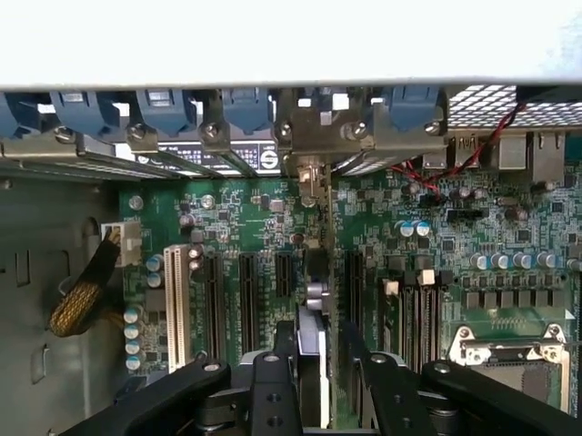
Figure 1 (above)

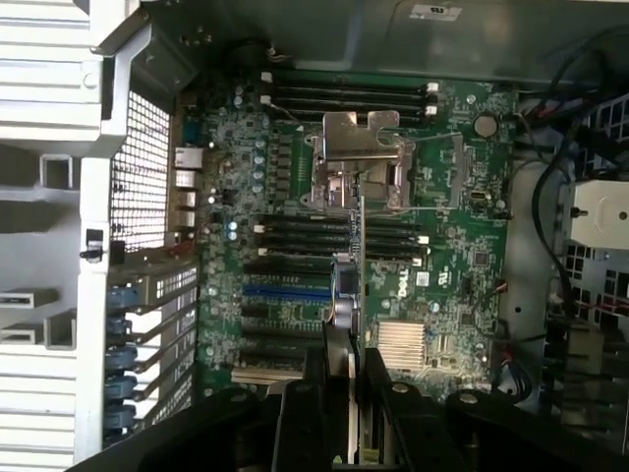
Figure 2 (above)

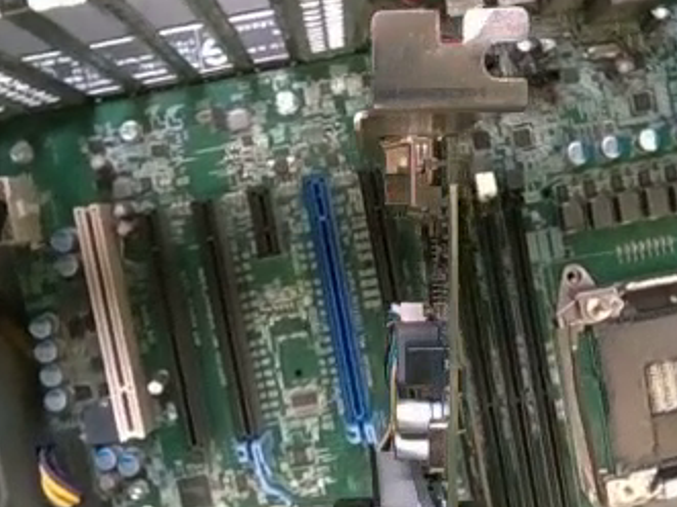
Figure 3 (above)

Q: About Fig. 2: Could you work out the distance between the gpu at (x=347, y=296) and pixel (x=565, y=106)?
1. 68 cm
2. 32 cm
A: 2. 32 cm
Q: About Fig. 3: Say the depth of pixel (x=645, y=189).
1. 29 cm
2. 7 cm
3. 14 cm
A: 1. 29 cm
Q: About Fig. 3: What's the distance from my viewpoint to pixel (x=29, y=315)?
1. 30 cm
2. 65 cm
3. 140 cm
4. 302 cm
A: 1. 30 cm
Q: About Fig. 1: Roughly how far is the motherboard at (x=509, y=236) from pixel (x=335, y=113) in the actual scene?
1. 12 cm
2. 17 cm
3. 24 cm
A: 2. 17 cm
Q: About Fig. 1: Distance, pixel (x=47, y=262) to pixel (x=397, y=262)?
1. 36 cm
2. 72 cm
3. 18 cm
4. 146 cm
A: 3. 18 cm
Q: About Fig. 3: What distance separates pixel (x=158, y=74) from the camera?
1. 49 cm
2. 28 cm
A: 2. 28 cm
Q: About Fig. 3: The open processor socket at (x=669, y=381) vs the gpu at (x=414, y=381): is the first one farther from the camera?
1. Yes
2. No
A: 1. Yes
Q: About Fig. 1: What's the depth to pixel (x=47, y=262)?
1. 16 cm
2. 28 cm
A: 1. 16 cm
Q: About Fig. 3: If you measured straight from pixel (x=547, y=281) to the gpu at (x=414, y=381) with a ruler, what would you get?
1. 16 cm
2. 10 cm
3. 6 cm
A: 1. 16 cm
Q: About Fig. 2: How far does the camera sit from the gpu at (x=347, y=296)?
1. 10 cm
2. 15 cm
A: 2. 15 cm
